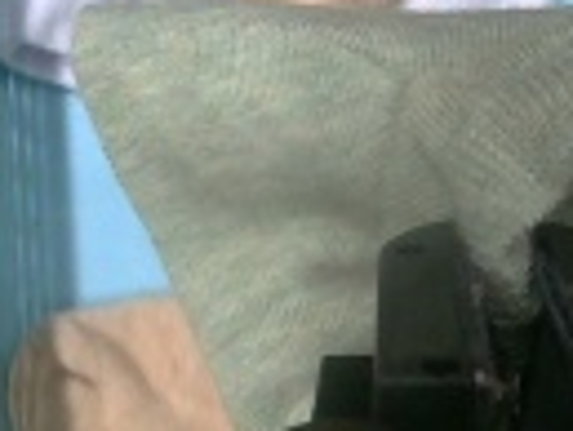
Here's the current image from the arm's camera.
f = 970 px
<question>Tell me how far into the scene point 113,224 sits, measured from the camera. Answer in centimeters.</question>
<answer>about 28.8 centimeters</answer>
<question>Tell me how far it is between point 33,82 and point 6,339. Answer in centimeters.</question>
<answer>about 7.5 centimeters</answer>
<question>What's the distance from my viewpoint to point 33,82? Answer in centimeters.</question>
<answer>about 29.3 centimeters</answer>
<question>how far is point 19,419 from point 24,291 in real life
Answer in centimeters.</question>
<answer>about 3.7 centimeters</answer>
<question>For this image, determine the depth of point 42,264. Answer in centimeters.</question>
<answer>about 28.5 centimeters</answer>
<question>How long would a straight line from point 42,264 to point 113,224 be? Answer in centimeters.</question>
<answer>about 2.3 centimeters</answer>
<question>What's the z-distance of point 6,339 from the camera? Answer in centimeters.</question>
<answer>about 27.5 centimeters</answer>
